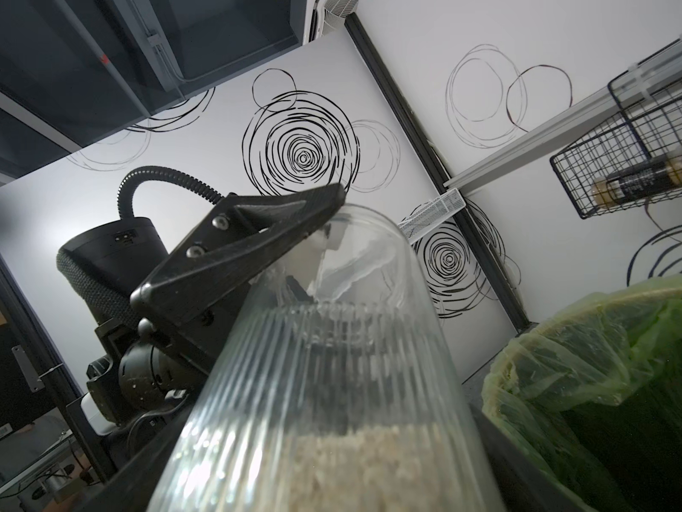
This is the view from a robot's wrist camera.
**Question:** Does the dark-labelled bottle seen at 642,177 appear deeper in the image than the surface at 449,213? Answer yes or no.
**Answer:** No

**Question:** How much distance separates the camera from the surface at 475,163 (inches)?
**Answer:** 29 inches

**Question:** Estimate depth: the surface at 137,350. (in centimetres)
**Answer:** 18 centimetres

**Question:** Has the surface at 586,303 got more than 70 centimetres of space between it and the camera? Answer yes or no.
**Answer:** No

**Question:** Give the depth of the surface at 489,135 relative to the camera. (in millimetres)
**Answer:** 660 millimetres

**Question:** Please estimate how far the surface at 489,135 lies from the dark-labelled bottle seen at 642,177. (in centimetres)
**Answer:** 39 centimetres

